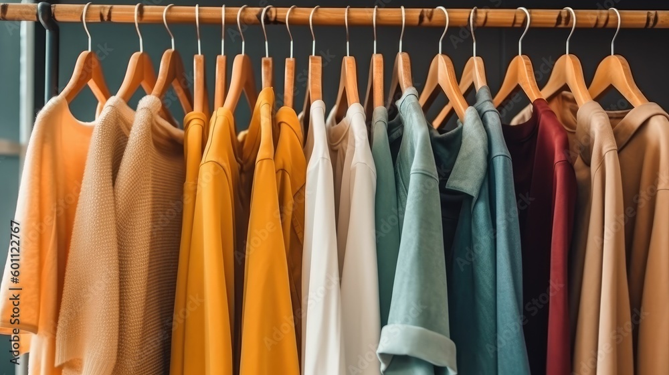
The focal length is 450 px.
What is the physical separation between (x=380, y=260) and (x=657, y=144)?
0.45m

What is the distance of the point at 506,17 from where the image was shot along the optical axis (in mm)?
836

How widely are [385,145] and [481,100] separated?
0.19 meters

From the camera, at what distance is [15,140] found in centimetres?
107

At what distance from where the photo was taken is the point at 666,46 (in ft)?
3.89

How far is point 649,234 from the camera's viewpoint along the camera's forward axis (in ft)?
2.21

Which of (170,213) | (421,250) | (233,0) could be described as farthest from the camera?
(233,0)

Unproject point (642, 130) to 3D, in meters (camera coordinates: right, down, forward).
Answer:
(0.47, -0.09, 0.70)

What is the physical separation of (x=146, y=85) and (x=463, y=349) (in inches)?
30.7

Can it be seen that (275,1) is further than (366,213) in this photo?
Yes

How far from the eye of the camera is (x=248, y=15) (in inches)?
32.6

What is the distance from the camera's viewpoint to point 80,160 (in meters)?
0.78

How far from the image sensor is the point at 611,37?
1.18 meters

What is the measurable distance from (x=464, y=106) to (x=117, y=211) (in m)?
0.57

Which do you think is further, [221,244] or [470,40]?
[470,40]

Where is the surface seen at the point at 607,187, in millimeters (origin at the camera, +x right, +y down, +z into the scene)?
(386, 0, 640)

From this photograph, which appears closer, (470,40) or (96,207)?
(96,207)

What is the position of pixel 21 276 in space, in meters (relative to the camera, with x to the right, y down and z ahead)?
(-0.43, 0.12, 0.61)

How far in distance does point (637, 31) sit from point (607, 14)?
0.47 metres

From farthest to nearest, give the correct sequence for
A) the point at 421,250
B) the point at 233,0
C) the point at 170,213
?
the point at 233,0 > the point at 170,213 > the point at 421,250

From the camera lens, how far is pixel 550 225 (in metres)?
0.72

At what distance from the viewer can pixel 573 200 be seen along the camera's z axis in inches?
26.3

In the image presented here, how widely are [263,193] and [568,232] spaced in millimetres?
446
